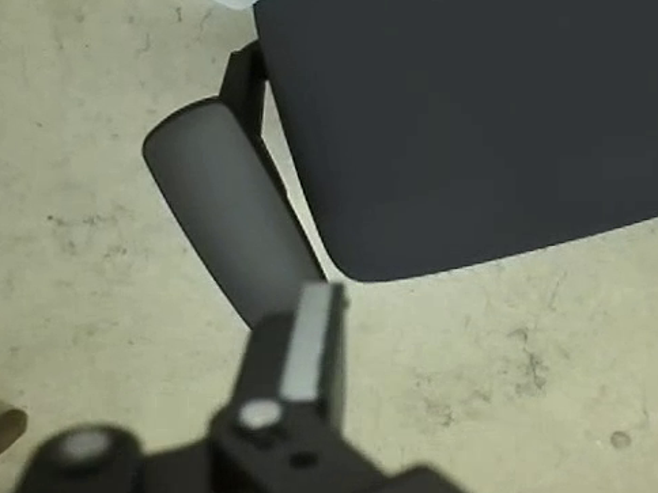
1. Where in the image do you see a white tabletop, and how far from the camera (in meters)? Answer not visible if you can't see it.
not visible
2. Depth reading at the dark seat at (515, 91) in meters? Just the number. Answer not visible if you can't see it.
1.005
